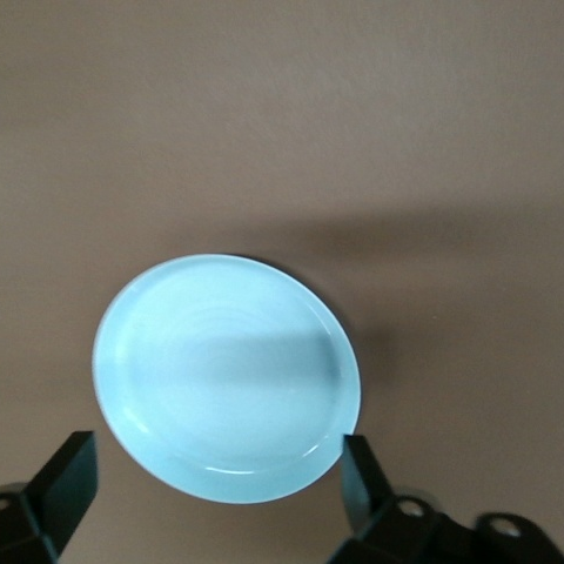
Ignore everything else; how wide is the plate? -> I'd estimate 7 in.
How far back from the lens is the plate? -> The camera is 13 in from the plate.
